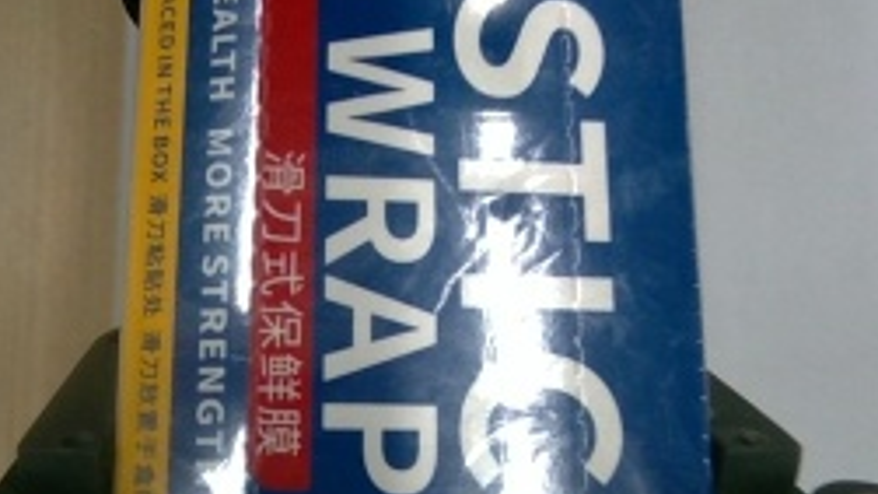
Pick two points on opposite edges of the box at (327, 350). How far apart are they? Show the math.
Actual size ≈ 5.2 cm
Endpoints: (124, 350), (701, 350)
Apparent size = 701 - 124 = 577 px
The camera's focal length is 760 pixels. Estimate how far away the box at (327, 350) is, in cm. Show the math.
Depth = focal length × actual size / apparent size = 760 × 5.2 / 577 = 6.8 cm
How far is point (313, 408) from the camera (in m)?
0.07
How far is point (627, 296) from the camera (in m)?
0.07
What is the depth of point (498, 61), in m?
0.07
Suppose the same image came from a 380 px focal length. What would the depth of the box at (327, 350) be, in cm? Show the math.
Depth = focal length × actual size / apparent size = 380 × 5.2 / 577 = 3.4 cm
